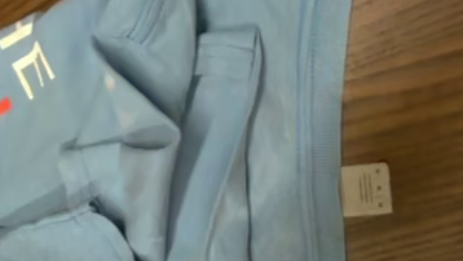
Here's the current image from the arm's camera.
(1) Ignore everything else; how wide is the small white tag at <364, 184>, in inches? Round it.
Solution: 1
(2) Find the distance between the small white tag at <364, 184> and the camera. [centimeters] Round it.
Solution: 25
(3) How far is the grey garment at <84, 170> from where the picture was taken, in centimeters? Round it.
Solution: 28
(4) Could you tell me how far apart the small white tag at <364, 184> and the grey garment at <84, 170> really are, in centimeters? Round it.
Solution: 15
